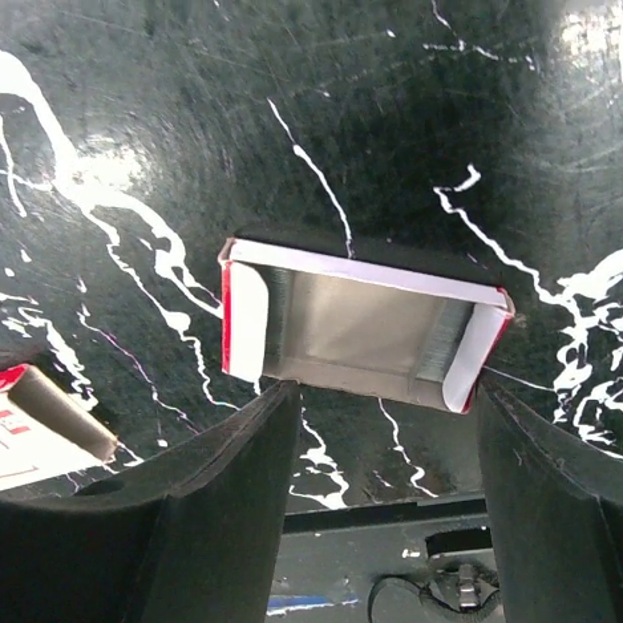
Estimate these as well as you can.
<question>In this image, how far are the gripper's fingertips from the small box at (x=28, y=435), in inches? Just the number.</question>
<answer>4.4</answer>
